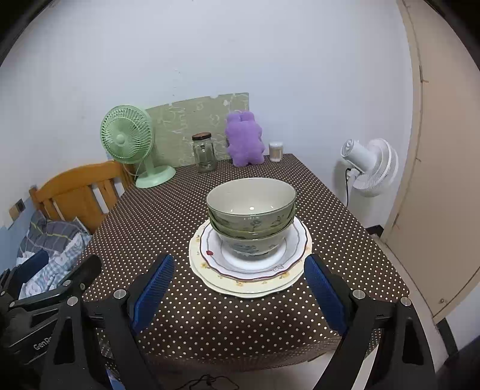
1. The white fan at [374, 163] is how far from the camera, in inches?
24.5 in
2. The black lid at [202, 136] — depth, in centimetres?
60.3 cm
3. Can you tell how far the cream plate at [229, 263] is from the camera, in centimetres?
28.2 cm
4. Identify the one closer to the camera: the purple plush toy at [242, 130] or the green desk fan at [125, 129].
The green desk fan
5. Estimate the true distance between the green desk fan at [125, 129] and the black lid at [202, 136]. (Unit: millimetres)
265 mm
